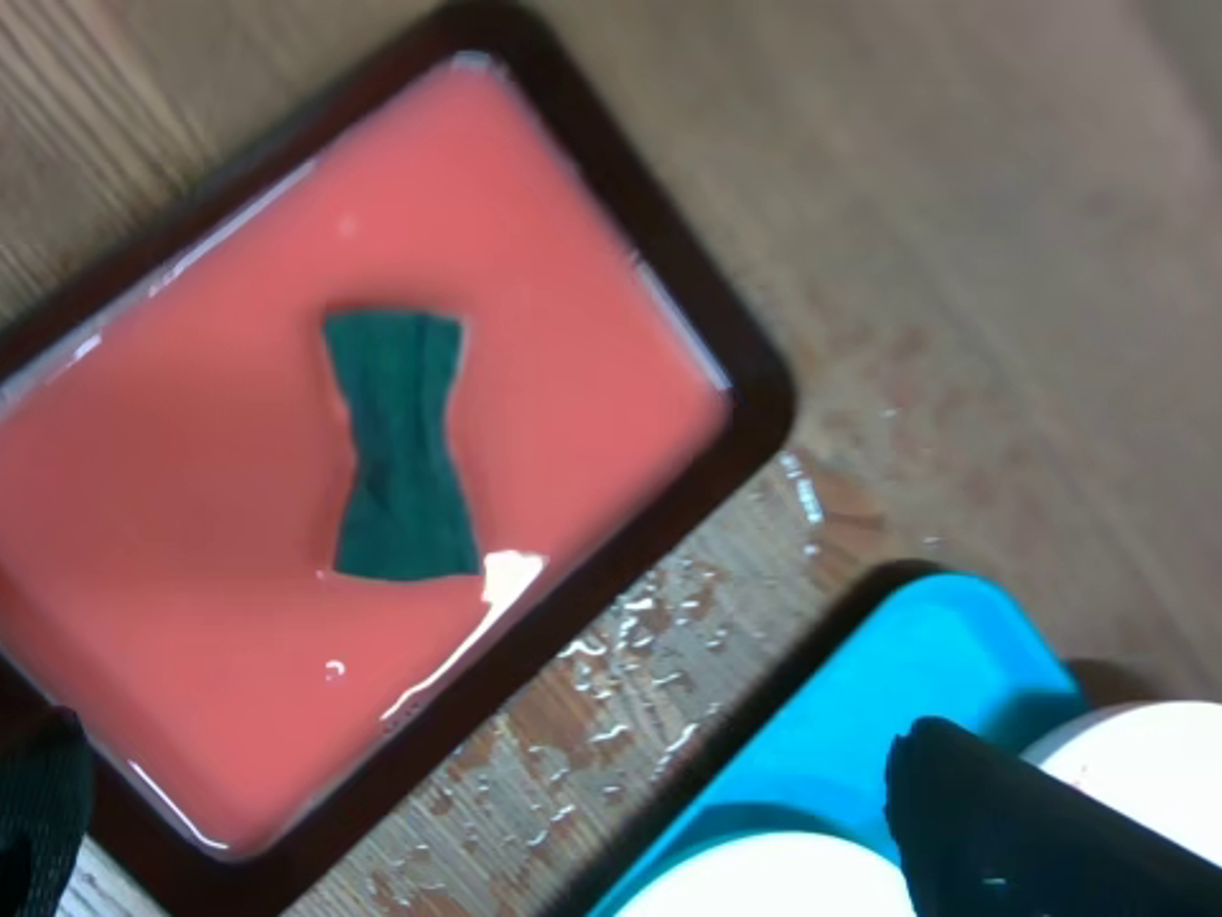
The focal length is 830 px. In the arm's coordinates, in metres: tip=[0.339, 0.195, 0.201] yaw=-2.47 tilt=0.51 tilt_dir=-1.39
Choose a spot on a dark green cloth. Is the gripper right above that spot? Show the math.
Dark green cloth: at (406, 543)
Where the gripper would land: (342, 553)
Offset right in the picture: about 0.020 m
Offset up in the picture: about 0.004 m
Picture right, in the arm's axes = (cos(yaw), sin(yaw)) = (cos(-2.47), sin(-2.47)) = (-0.783, -0.622)
Picture up, in the arm's axes = (-sin(yaw), cos(yaw)) = (0.622, -0.783)
Move = offset right * picture right + offset up * picture up = 0.020 * (-0.783, -0.622) + 0.004 * (0.622, -0.783) = (-0.013, -0.016) m
Target = tip + move = (0.339, 0.195) + (-0.013, -0.016) = (0.326, 0.179) m
Length of the move = sqrt((-0.013)^2 + (-0.016)^2) = 0.021 m
Lined up (within 0.02 m)? 0.021 >= 0.02, so no
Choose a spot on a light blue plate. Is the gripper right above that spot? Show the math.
Light blue plate: at (943, 658)
Where the gripper would land: (342, 553)
Offset right in the picture: about 0.258 m
Offset up in the picture: about -0.053 m
Picture right, in the arm's axes = (cos(yaw), sin(yaw)) = (cos(-2.47), sin(-2.47)) = (-0.783, -0.622)
Picture up, in the arm's axes = (-sin(yaw), cos(yaw)) = (0.622, -0.783)
Move = offset right * picture right + offset up * picture up = 0.258 * (-0.783, -0.622) + (-0.053) * (0.622, -0.783) = (-0.235, -0.119) m
Target = tip + move = (0.339, 0.195) + (-0.235, -0.119) = (0.104, 0.076) m
Length of the move = sqrt((-0.235)^2 + (-0.119)^2) = 0.263 m
Lined up (within 0.02 m)? 0.263 >= 0.02, so no
